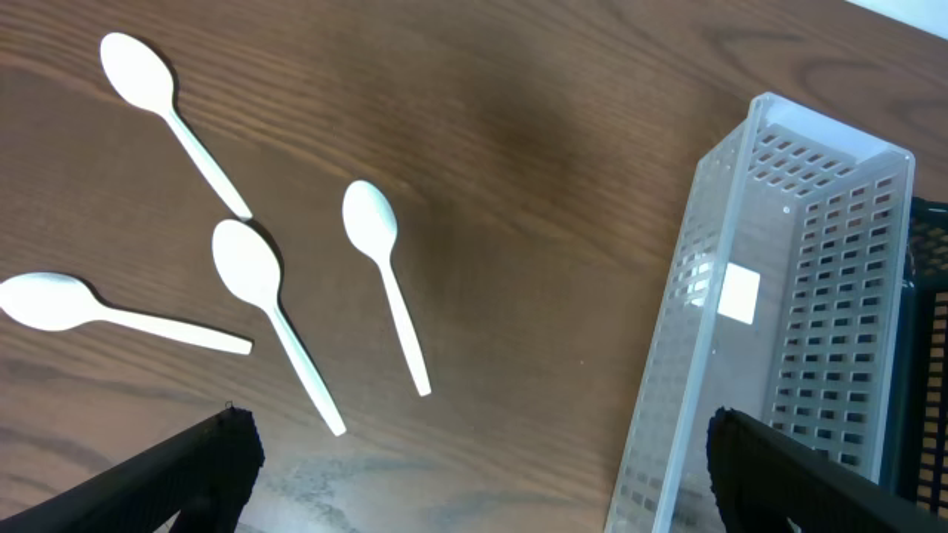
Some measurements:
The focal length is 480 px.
### hey which is nearer the gripper tips, the white spoon at column 245, row 259 or the white perforated container at column 775, row 335?
The white spoon.

